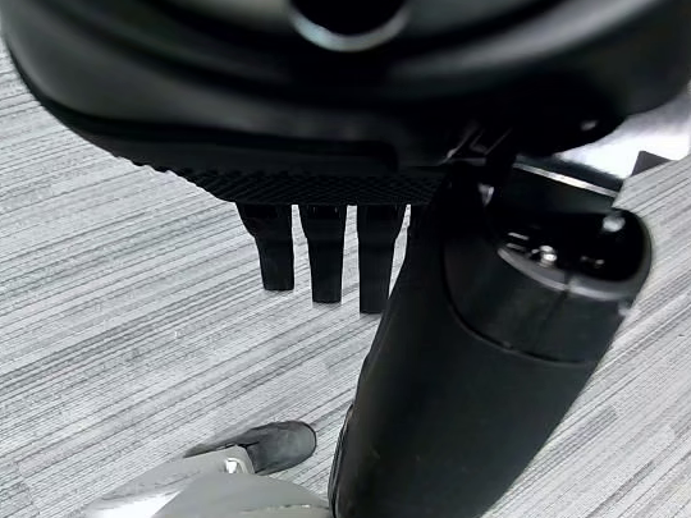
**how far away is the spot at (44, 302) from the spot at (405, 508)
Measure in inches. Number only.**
23.9

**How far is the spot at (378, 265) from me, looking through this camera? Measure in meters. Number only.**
0.160

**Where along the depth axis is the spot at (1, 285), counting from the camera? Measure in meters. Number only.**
0.521

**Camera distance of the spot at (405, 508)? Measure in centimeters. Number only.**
8.0

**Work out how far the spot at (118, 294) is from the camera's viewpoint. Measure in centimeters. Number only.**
54.5

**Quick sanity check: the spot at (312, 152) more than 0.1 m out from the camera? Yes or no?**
No.

